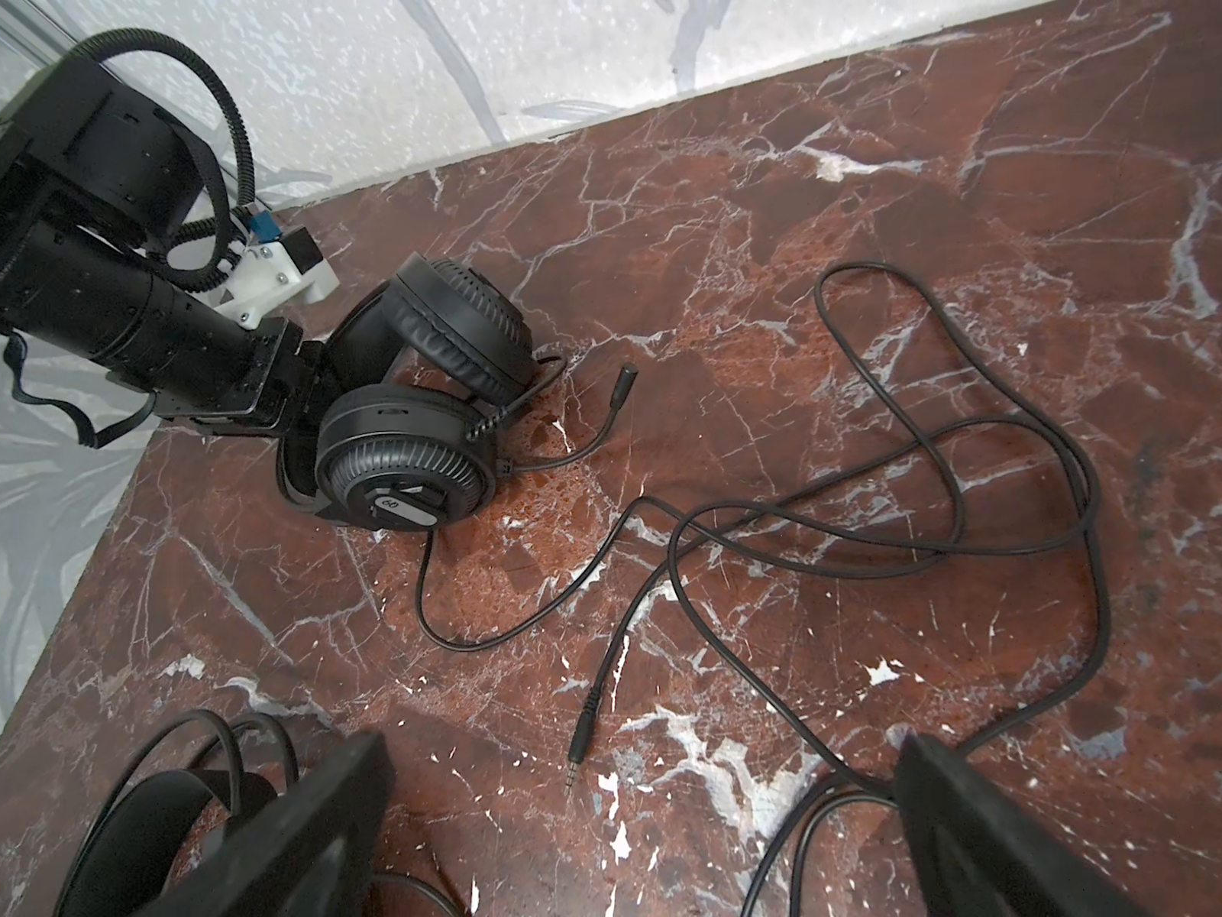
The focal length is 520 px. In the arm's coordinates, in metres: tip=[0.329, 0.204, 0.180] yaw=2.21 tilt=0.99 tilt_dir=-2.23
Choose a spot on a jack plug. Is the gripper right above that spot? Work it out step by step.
Jack plug: at (584, 734)
Spot straight below the gripper: (772, 744)
Gap right in the image ≈ -0.092 m
Gap up in the image ≈ 0.005 m
Image right, in the arm's axes = (cos(yaw), sin(yaw)) = (cos(2.21), sin(2.21)) = (-0.597, 0.803)
Image up, in the arm's axes = (-sin(yaw), cos(yaw)) = (-0.803, -0.597)
Move = gap right × image right + gap up × image up = -0.092 × (-0.597, 0.803) + 0.005 × (-0.803, -0.597) = (0.051, -0.077) m
Target = tip + move = (0.329, 0.204) + (0.051, -0.077) = (0.380, 0.127) m
Distance to move = √(0.051² + (-0.077)²) = 0.092 m
Lined up (within 0.02 m)? 0.092 ≥ 0.02, so no
